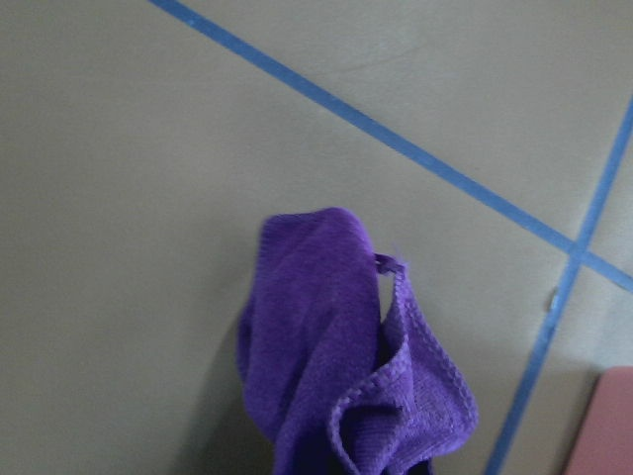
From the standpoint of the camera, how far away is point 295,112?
28.1 centimetres

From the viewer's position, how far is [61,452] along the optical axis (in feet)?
0.73

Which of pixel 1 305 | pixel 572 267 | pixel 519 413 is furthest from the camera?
pixel 572 267

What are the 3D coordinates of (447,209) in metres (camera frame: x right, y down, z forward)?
(0.082, -0.017, 0.289)

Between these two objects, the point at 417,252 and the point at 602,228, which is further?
the point at 602,228

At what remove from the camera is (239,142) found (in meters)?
0.27

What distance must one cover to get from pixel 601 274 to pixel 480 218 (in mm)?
93

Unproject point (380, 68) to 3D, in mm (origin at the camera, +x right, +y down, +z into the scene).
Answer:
(41, -109, 297)

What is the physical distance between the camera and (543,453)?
274 millimetres

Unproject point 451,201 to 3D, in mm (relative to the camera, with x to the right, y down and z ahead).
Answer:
(85, -22, 290)

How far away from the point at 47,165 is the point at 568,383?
0.33 metres

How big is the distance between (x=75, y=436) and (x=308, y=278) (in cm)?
14.0

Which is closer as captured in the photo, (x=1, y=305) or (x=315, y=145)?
(x=1, y=305)

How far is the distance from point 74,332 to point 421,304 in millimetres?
192

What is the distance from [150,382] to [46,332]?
0.189ft

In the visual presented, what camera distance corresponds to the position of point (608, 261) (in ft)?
1.00

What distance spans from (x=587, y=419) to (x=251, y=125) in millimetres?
272

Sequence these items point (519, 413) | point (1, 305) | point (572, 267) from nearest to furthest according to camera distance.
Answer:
point (1, 305) → point (519, 413) → point (572, 267)

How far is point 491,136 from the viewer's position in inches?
11.97

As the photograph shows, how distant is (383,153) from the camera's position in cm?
28.7

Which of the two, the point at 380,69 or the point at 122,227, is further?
the point at 380,69

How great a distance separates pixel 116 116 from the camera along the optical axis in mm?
259

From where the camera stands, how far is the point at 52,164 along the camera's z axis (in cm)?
24.6
